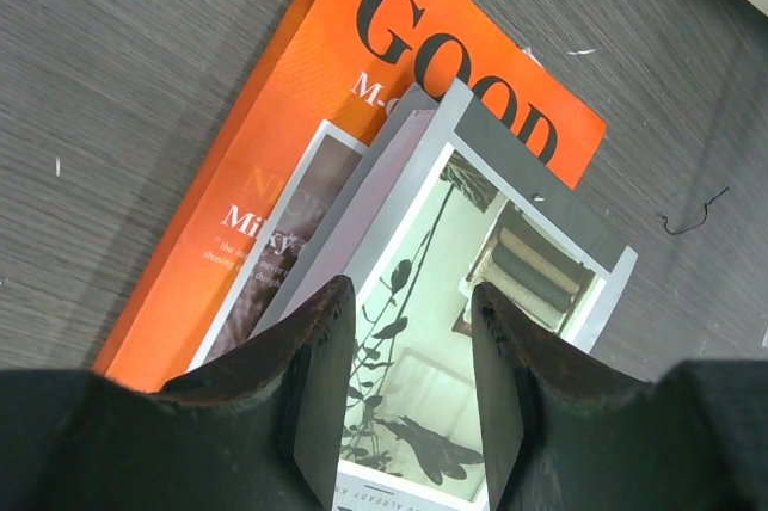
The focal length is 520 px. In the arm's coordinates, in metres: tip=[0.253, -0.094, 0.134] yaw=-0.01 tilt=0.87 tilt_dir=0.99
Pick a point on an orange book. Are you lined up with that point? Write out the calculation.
Orange book: at (382, 30)
Going straight down, the gripper lands at: (309, 242)
Gap right in the image: about 0.038 m
Gap up in the image: about 0.089 m
Image right, in the arm's axes = (cos(yaw), sin(yaw)) = (cos(-0.01), sin(-0.01)) = (1.000, -0.010)
Image up, in the arm's axes = (-sin(yaw), cos(yaw)) = (0.010, 1.000)
Move = gap right * image right + gap up * image up = 0.038 * (1.000, -0.010) + 0.089 * (0.010, 1.000) = (0.039, 0.089) m
Goal = tip + move = (0.253, -0.094) + (0.039, 0.089) = (0.292, -0.005) m
Length of the move = sqrt(0.039^2 + 0.089^2) = 0.097 m
Lined up (within 0.02 m)? 0.097 >= 0.02, so no
